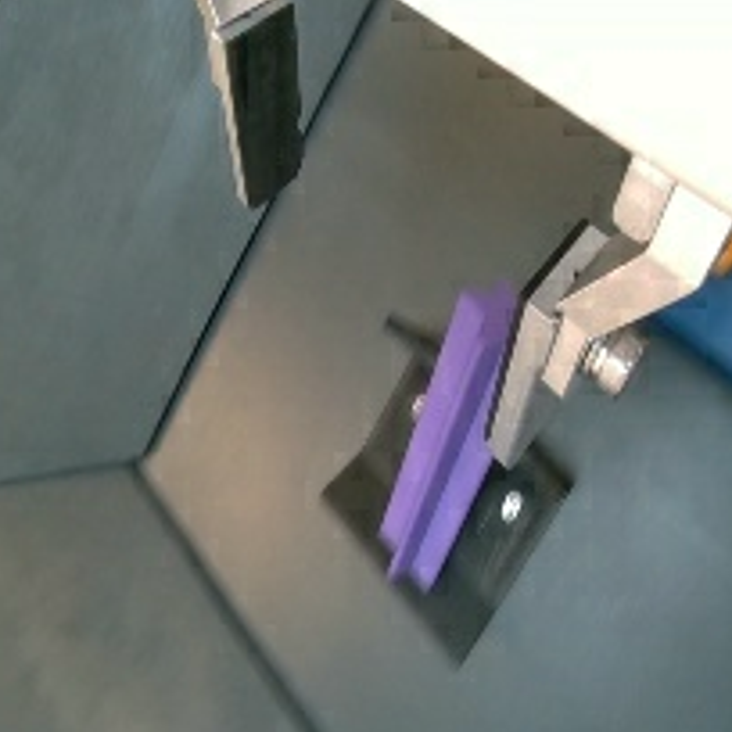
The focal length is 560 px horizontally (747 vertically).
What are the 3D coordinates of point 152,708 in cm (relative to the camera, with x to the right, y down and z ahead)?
(-15.4, 18.6, 39.1)

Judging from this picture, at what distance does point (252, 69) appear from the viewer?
0.462 ft

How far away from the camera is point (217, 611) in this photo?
1.414 feet

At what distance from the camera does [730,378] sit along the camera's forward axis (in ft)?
0.963

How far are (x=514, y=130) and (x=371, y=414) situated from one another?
172 mm

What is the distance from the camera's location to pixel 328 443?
414mm

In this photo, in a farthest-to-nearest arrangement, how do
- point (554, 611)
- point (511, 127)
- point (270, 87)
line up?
point (511, 127)
point (554, 611)
point (270, 87)

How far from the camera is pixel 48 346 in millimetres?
435

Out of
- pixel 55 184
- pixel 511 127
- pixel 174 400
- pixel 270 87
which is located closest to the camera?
pixel 270 87

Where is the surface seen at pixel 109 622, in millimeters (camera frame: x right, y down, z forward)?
(-196, 147, 416)

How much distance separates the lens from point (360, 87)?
0.419m

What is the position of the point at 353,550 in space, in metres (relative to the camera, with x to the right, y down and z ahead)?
(-0.009, 0.100, 0.401)

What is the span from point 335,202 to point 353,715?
0.924ft

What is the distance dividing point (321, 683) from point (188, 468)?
0.171 meters

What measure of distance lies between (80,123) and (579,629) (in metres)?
0.422

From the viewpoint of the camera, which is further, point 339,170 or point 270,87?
point 339,170

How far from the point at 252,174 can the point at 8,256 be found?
0.352 meters

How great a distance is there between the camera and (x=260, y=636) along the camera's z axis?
0.427 m

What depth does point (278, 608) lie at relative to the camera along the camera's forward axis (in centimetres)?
42.2

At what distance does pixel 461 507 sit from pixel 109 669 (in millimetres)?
281

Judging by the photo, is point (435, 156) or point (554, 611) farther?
point (435, 156)

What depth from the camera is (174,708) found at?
393mm
